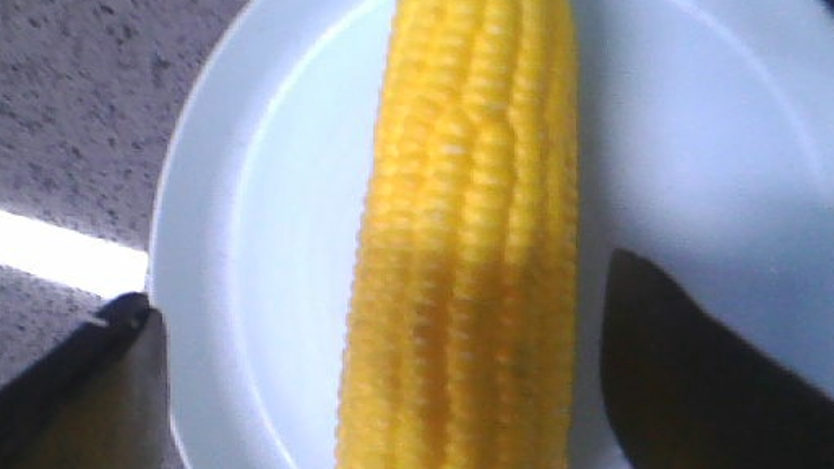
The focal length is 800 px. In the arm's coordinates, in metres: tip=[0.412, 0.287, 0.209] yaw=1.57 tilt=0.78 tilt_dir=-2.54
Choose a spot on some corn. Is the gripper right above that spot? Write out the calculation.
Corn: at (455, 395)
Spot straight below the gripper: (501, 340)
Gap right in the image: about -0.009 m
Gap up in the image: about -0.010 m
Image right, in the arm's axes = (cos(yaw), sin(yaw)) = (cos(1.57), sin(1.57)) = (0.001, 1.000)
Image up, in the arm's axes = (-sin(yaw), cos(yaw)) = (-1.000, 0.001)
Move = gap right * image right + gap up * image up = -0.009 * (0.001, 1.000) + (-0.010) * (-1.000, 0.001) = (0.010, -0.009) m
Goal = tip + move = (0.412, 0.287) + (0.010, -0.009) = (0.422, 0.278) m
Distance to move = sqrt(0.010^2 + (-0.009)^2) = 0.013 m
Lined up (within 0.02 m)? 0.013 < 0.02, so yes
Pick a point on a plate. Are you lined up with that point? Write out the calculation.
Plate: at (740, 129)
Spot straight below the gripper: (501, 340)
Gap right in the image: about 0.043 m
Gap up in the image: about 0.042 m
Image right, in the arm's axes = (cos(yaw), sin(yaw)) = (cos(1.57), sin(1.57)) = (0.001, 1.000)
Image up, in the arm's axes = (-sin(yaw), cos(yaw)) = (-1.000, 0.001)
Move = gap right * image right + gap up * image up = 0.043 * (0.001, 1.000) + 0.042 * (-1.000, 0.001) = (-0.042, 0.043) m
Goal = tip + move = (0.412, 0.287) + (-0.042, 0.043) = (0.370, 0.330) m
Distance to move = sqrt((-0.042)^2 + 0.043^2) = 0.060 m
Lined up (within 0.02 m)? 0.060 >= 0.02, so no
